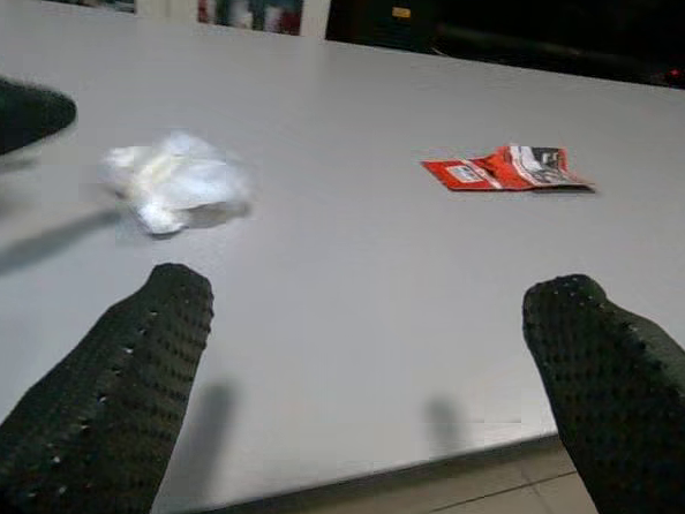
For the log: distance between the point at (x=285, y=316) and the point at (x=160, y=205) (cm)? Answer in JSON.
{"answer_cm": 8.4}
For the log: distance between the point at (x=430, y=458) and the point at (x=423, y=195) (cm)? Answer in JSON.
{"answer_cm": 20.3}
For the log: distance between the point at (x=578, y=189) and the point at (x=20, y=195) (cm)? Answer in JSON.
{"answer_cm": 39.9}
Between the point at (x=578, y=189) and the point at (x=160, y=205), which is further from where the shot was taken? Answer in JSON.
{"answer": "point at (x=578, y=189)"}
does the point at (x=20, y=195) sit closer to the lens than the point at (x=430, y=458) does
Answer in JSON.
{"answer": false}
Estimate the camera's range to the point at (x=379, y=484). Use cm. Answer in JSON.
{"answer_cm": 15.5}
